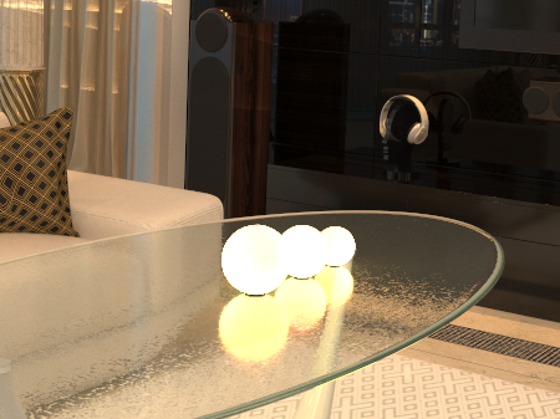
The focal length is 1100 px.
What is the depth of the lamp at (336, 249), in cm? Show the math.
Opposite edges: (336, 226), (336, 267)
Actual size ≈ 9.5 cm
Apparent size = 267 − 226 = 41 px
Distance from the camera = focal length × actual size / apparent size = 1100 × 9.5 / 41 = 254.9 cm
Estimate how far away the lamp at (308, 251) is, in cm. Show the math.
Opposite edges: (305, 224), (305, 278)
Actual size ≈ 11.9 cm
Apparent size = 278 − 224 = 54 px
Distance from the camera = focal length × actual size / apparent size = 1100 × 11.9 / 54 = 242.4 cm
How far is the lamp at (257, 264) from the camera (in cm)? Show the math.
Opposite edges: (253, 224), (253, 295)
Actual size ≈ 14.7 cm
Apparent size = 295 − 224 = 71 px
Distance from the camera = focal length × actual size / apparent size = 1100 × 14.7 / 71 = 227.7 cm
